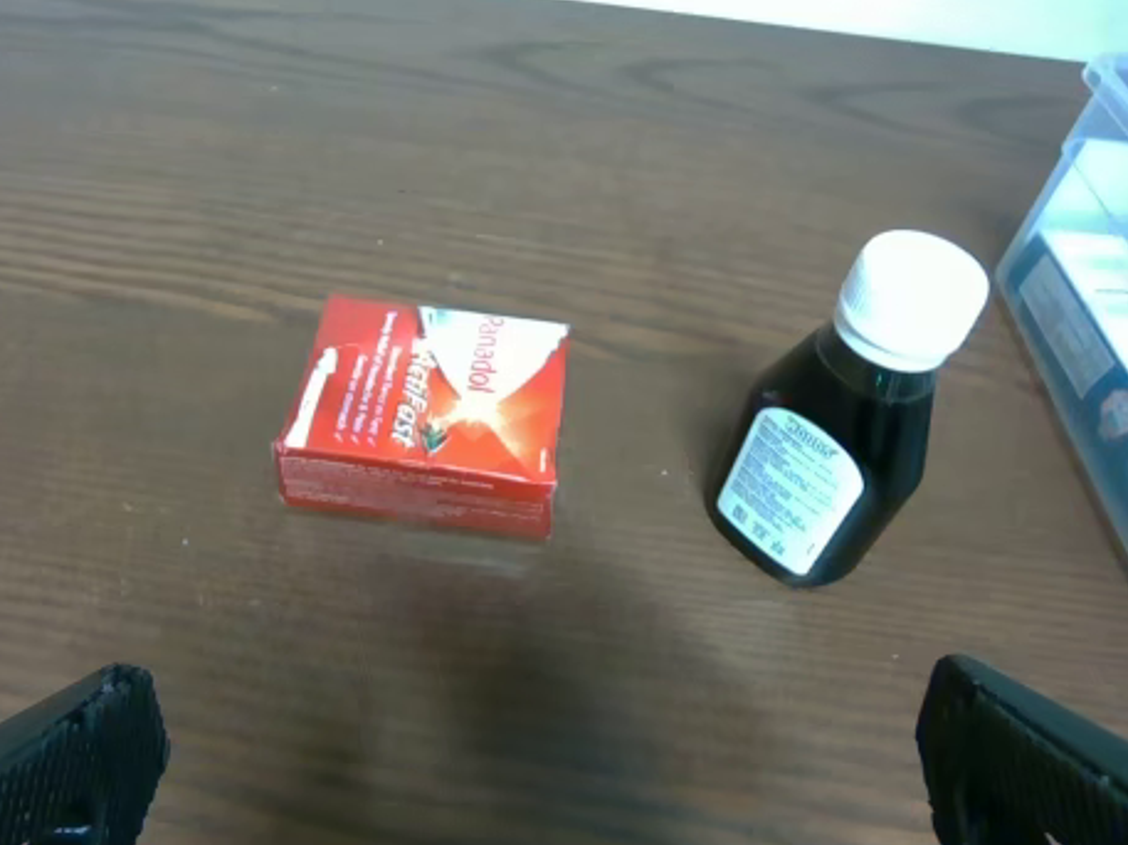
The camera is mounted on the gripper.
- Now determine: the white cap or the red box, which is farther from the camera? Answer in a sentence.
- Comparing the white cap with the red box, the object at greater depth is the red box.
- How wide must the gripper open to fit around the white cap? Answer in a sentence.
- The width of the white cap is 3.0 centimeters.
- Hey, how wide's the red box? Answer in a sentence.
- The red box has a width of 7.9 centimeters.
